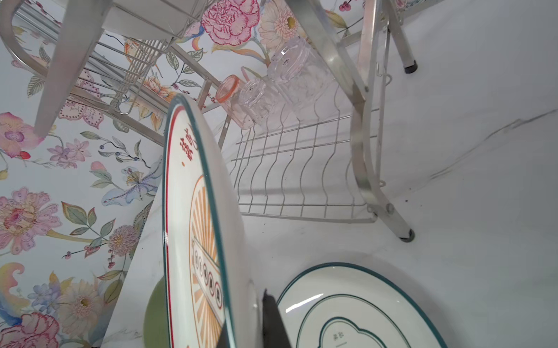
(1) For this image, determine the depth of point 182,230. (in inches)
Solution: 7.6 inches, roughly.
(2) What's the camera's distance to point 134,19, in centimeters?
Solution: Somewhere near 14.3 centimeters.
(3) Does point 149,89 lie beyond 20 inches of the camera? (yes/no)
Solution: yes
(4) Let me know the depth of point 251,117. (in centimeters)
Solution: Close to 42.1 centimeters.
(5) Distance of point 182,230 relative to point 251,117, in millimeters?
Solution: I get 269 millimeters.
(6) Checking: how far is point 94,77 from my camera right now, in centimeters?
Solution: Around 67.8 centimeters.
